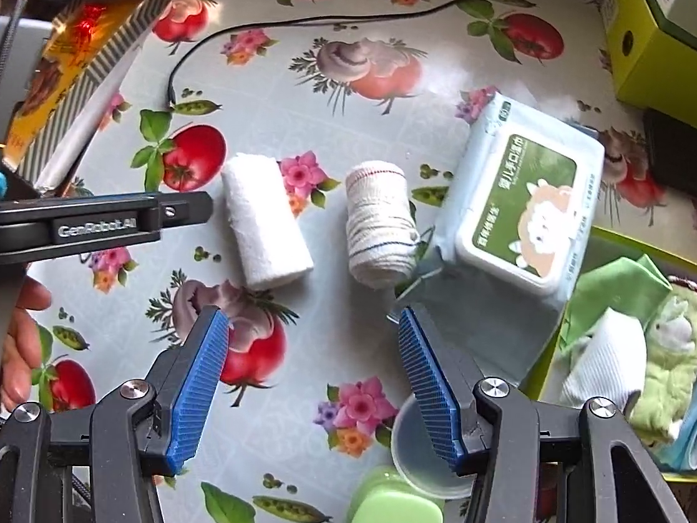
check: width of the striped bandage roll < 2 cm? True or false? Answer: false
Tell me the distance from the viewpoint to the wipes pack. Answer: 18.9 cm
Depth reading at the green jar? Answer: 14.9 cm
